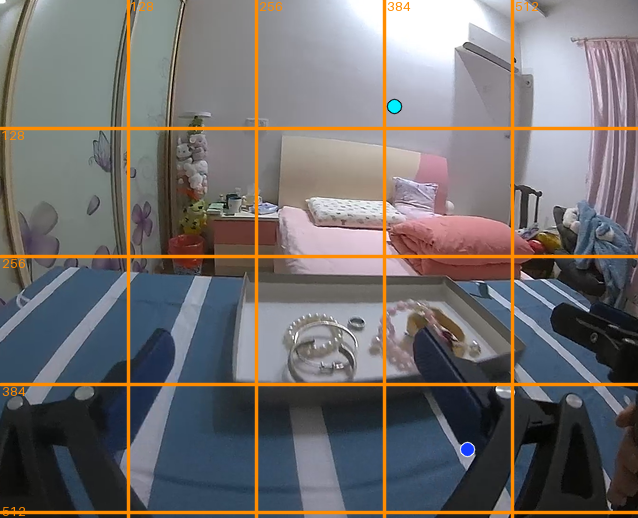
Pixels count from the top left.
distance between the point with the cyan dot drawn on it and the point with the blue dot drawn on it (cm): 249
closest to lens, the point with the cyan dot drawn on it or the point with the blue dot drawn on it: point with the blue dot drawn on it
